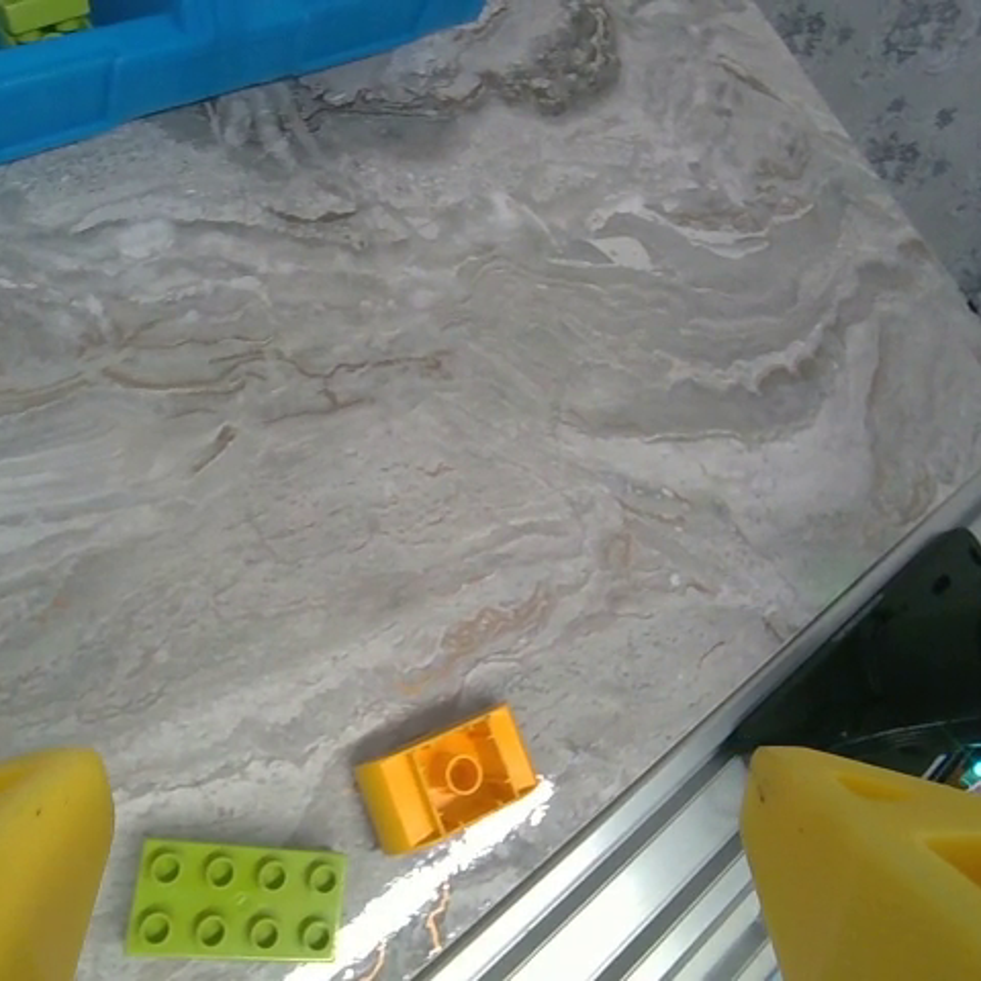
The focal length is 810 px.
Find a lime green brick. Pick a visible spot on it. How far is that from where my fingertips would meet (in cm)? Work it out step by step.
Where the fingertips would meet: at (425, 793), depth ≈ 9.3 cm
Lime green brick: at (234, 902), depth ≈ 24.1 cm
Ahead = object depth - fingertip depth = 24.1 - 9.3 = 14.8 cm
Right of the fingertips ≈ -5.6 cm
Down from the fingertips ≈ 8.9 cm
Distance = √(ahead² + right² + down²) = √(14.8² + (-5.6)² + 8.9²) = 18.2 cm
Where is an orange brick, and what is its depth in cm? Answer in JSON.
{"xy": [448, 773], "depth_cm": 27.4}
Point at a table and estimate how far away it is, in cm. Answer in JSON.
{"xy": [366, 407], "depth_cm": 33.1}
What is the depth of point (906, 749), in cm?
35.8
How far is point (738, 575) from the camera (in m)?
0.371
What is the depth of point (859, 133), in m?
0.583
